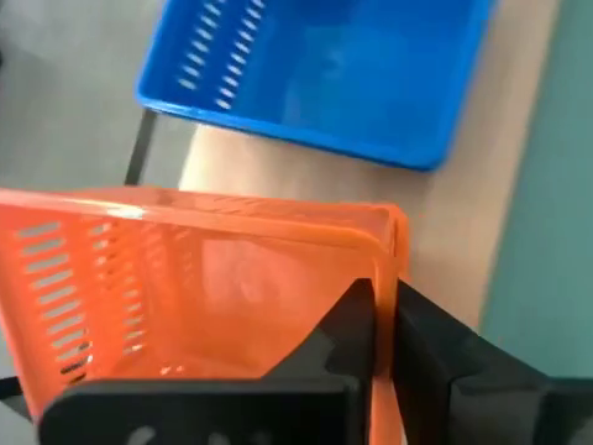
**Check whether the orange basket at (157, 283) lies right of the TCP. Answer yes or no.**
no

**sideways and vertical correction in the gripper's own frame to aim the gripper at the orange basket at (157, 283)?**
left by 3.6 inches; down by 1.1 inches

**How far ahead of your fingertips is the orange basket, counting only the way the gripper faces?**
2.4 inches

